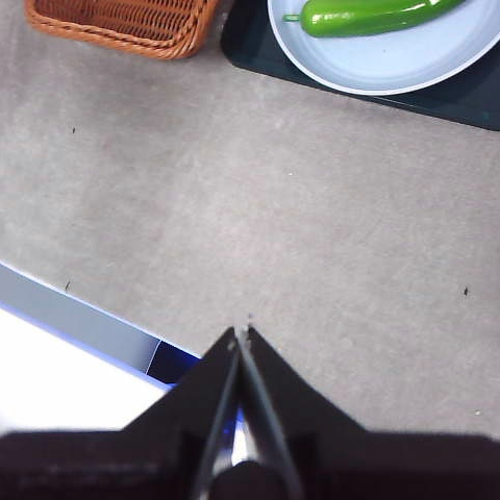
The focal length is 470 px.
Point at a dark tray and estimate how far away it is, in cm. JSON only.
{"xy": [493, 96], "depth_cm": 36.1}
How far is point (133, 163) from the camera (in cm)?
45.5
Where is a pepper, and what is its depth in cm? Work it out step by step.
Location: (323, 18)
Edges: (282, 18), (432, 18)
Size in pixels = 432 - 282 = 150 px
Real size: about 12.1 cm
Distance = focal length * real size / size in pixels = 470 * 12.1 / 150 = 37.9 cm
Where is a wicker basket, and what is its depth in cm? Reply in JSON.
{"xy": [154, 28], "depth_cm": 46.1}
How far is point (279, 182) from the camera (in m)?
0.41
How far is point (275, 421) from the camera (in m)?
0.08
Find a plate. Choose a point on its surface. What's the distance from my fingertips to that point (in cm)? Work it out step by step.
Where the fingertips would meet: pixel (240, 338), depth: about 13.4 cm
Plate: pixel (409, 59), depth: about 38.3 cm
Ahead = object depth - fingertip depth = 38.3 - 13.4 = 24.9 cm
Right of the fingertips: about 13.7 cm
Down from the fingertips: about -17.9 cm
Straight-line distance = sqrt(ahead^2 + right^2 + down^2) = sqrt(24.9^2 + 13.7^2 + (-17.9)^2) = 33.6 cm
